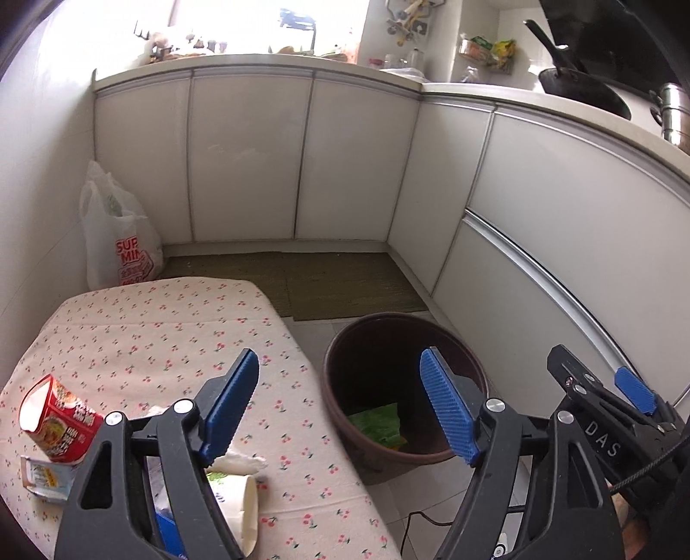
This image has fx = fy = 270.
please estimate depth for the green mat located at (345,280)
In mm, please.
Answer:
About 996 mm
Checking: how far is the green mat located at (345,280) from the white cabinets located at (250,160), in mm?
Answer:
About 555 mm
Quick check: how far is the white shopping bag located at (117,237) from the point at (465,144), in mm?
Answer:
About 1078 mm
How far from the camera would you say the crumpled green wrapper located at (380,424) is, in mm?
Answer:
About 519 mm
